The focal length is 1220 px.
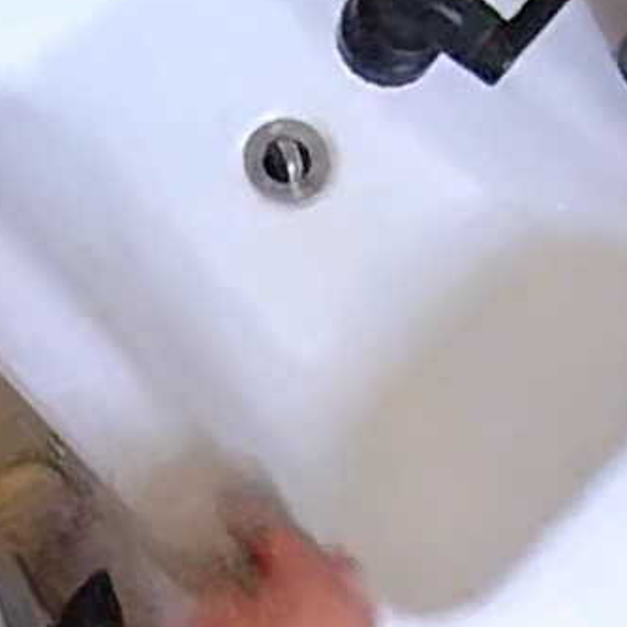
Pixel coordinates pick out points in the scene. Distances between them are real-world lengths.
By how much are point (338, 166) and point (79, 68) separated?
197mm

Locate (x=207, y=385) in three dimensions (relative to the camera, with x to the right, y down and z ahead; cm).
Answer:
(-7.8, 5.2, 90.9)

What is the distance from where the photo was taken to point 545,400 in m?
0.866

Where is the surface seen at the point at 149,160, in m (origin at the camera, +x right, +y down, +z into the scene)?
(-0.119, -0.111, 0.874)

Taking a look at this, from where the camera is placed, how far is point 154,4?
83.4 cm

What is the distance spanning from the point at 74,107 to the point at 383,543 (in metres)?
0.377

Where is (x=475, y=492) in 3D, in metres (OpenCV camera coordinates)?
(0.111, 0.122, 0.875)

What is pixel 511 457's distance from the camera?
870 millimetres

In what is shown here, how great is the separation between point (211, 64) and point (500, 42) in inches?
14.62

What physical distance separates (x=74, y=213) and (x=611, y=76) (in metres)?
0.386

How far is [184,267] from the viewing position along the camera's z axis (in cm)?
89.7

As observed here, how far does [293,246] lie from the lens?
894 mm

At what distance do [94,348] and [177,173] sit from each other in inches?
5.61

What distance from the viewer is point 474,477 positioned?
0.877 m

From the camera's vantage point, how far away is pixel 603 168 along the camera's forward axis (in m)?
0.831

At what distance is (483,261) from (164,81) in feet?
0.851

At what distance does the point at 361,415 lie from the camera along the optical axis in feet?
2.945

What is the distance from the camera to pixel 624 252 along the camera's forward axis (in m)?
0.840
